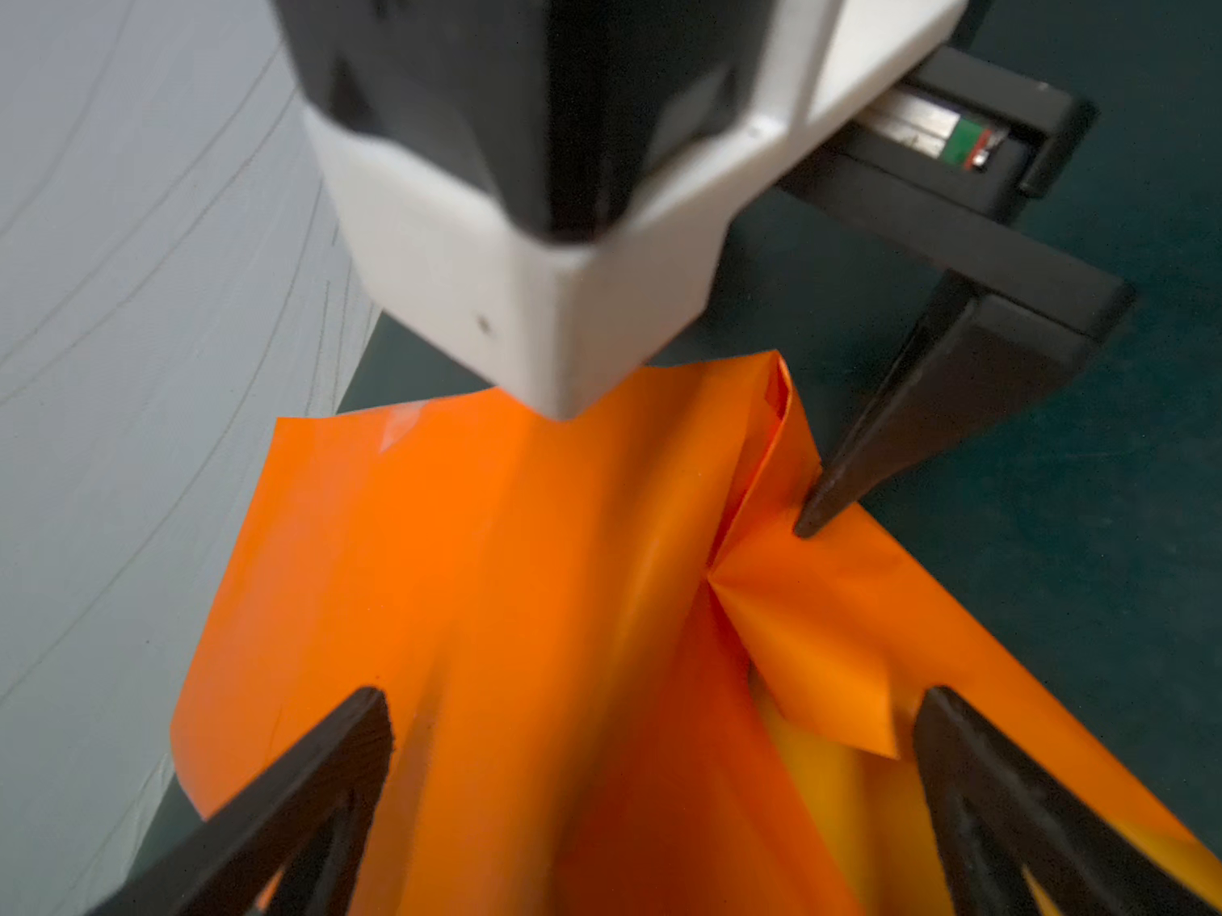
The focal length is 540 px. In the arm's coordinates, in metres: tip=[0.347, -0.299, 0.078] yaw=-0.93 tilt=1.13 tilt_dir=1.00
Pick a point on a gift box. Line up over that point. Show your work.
Gift box: at (833, 787)
Spot straight below the gripper: (778, 735)
Gap right in the picture ≈ 0.010 m
Gap up in the picture ≈ -0.010 m
Picture right, in the arm's axes = (cos(yaw), sin(yaw)) = (cos(-0.93), sin(-0.93)) = (0.598, -0.802)
Picture up, in the arm's axes = (-sin(yaw), cos(yaw)) = (0.802, 0.598)
Move = gap right · picture right + gap up · picture up = 0.010 · (0.598, -0.802) + (-0.010) · (0.802, 0.598) = (-0.002, -0.014) m
Goal = tip + move = (0.347, -0.299) + (-0.002, -0.014) = (0.345, -0.313) m
Distance to move = √((-0.002)² + (-0.014)²) = 0.014 m
Lined up before the move (within 0.02 m)? 0.014 < 0.02, so yes
